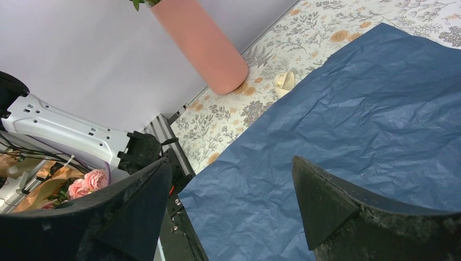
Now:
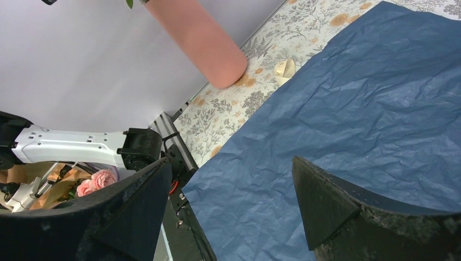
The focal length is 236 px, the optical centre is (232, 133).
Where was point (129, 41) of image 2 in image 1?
[130, 42]
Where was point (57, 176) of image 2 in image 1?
[48, 173]
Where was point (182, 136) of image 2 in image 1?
[179, 140]
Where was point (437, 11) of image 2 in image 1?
[433, 37]
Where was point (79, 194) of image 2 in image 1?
[71, 194]
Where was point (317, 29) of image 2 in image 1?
[317, 43]
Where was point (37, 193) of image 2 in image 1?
[24, 188]
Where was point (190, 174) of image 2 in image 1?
[187, 180]
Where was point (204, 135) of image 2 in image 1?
[202, 140]
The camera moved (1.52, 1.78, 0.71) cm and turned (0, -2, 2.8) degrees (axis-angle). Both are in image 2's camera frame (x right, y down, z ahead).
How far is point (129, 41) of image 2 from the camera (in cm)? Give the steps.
Same point in image 1: (130, 42)
Lens distortion: small
Without the rotation = (130, 42) rotated by (0, 2, -2.8) degrees = (135, 48)
Shift in y = 48 - 41 = 7 px, too small to triangulate
Depth ≈ 66.4 cm
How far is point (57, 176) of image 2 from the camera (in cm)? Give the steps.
Same point in image 1: (48, 173)
Lens distortion: small
Without the rotation = (48, 173) rotated by (0, 2, -2.8) degrees = (63, 180)
Shift in x = 63 - 57 = 6 px, too small to triangulate
Depth ≈ 91.0 cm
